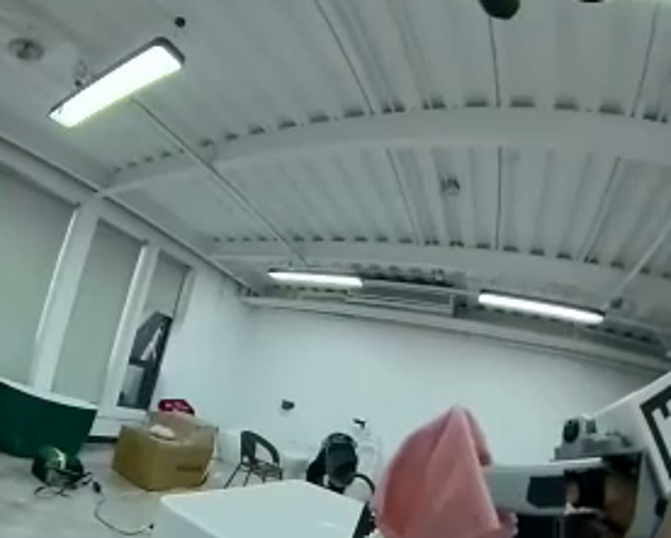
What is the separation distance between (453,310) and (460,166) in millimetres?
2190

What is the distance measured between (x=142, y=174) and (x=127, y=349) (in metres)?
2.09

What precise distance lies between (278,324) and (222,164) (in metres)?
3.20

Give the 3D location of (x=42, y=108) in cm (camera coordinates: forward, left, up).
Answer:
(247.5, 224.5, 153.9)

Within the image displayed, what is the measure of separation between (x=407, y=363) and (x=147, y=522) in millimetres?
3651

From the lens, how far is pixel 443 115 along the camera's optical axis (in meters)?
2.28

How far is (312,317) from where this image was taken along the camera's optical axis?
17.937ft

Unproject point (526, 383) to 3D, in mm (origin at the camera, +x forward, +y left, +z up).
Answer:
(4194, -2272, -1178)

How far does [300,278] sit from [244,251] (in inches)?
31.29

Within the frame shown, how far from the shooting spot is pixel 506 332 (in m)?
4.34

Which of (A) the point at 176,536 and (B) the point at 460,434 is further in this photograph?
(A) the point at 176,536

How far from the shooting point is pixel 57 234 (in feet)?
10.35

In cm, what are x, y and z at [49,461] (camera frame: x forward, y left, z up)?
(182.4, 201.6, -130.3)

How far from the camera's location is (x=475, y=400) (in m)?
4.29

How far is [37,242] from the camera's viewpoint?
294.5 cm

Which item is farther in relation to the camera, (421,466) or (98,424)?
(98,424)

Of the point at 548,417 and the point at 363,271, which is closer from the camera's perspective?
the point at 548,417

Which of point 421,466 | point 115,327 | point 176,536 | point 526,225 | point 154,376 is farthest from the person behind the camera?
point 154,376

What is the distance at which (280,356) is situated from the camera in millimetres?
5378

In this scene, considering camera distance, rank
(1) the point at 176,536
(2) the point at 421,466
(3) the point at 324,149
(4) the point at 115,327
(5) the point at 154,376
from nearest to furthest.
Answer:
(2) the point at 421,466 → (1) the point at 176,536 → (3) the point at 324,149 → (4) the point at 115,327 → (5) the point at 154,376

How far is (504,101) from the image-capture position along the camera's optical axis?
217.6 centimetres

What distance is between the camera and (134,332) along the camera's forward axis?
3.97m

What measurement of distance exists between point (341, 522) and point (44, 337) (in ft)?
10.76
